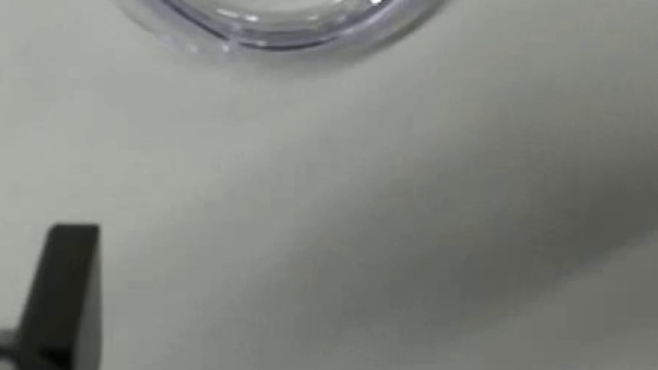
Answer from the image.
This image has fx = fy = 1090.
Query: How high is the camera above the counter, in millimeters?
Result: approx. 233 mm
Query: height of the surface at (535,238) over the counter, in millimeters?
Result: approx. 0 mm
